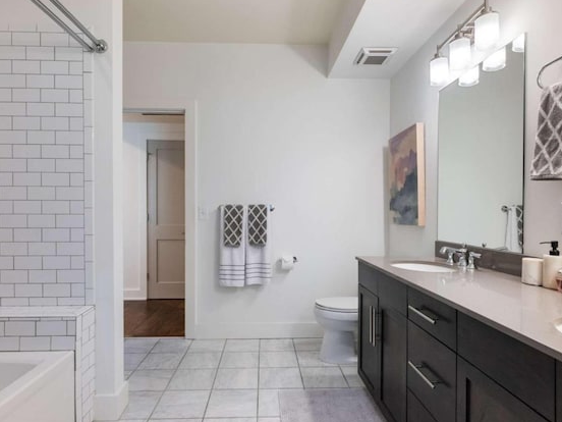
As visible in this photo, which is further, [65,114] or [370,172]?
[370,172]

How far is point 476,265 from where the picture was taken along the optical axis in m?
1.76

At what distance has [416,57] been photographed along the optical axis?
2.50 meters

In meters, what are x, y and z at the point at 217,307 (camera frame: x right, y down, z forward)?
(-0.55, 0.83, 2.91)

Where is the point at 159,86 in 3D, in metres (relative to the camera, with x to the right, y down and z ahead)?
(-1.03, -1.05, 2.88)

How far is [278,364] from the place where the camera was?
2.43 m

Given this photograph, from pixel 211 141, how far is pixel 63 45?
4.25 ft

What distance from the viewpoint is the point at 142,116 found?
13.3ft

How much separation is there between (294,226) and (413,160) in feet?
3.59

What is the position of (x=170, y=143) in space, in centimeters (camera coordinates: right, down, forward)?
(-137, -84, 422)

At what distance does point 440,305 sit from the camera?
1.15m

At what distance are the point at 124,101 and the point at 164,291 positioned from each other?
7.72ft

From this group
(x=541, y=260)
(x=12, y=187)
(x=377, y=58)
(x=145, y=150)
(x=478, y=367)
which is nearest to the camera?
(x=478, y=367)

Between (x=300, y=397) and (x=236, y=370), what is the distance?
21.9 inches

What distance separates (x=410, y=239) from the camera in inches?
102

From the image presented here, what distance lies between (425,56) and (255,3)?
4.03 ft

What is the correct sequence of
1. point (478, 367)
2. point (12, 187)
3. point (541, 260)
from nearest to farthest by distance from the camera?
point (478, 367) < point (541, 260) < point (12, 187)

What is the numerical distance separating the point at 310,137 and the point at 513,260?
1.85 metres

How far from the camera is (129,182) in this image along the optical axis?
4099 millimetres

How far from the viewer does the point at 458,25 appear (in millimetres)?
1856

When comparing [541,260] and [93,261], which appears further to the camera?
[93,261]

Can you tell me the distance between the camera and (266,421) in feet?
5.69

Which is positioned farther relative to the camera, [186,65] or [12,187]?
[186,65]
